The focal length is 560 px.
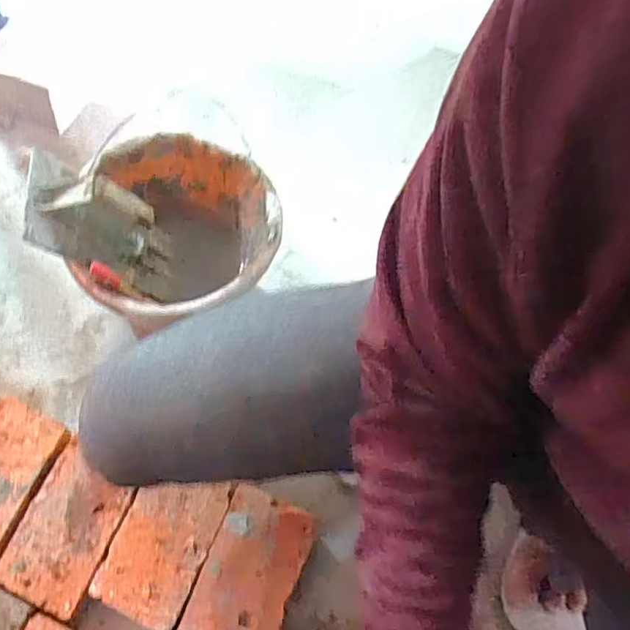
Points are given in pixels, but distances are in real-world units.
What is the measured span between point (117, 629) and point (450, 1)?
1.146 m

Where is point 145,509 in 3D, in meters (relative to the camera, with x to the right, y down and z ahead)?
(-0.191, 0.220, 0.589)

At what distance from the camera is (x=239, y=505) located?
615mm

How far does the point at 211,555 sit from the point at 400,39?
93.4 centimetres

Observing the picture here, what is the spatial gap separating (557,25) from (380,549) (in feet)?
0.969

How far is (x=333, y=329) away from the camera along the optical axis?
1.501ft

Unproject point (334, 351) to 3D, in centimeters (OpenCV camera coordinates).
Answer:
(1.0, 3.1, 44.6)

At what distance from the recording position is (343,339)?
0.452m

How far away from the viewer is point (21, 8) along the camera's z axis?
0.761 m

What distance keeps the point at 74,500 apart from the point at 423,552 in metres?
0.404

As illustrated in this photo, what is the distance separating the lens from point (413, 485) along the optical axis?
35.9 centimetres

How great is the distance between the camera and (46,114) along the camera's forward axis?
799 millimetres

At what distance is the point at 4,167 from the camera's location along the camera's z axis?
2.605ft

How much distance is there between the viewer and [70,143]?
860 millimetres

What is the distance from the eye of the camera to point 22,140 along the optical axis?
81.7 centimetres

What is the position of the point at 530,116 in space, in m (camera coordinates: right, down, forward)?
(0.058, -0.056, 0.190)

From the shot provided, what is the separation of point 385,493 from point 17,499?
1.410ft
